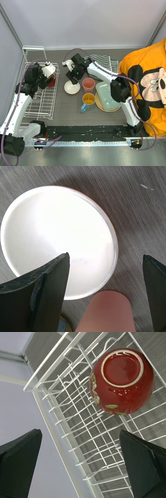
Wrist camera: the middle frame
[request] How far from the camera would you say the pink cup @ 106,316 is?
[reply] ~7.5 inches
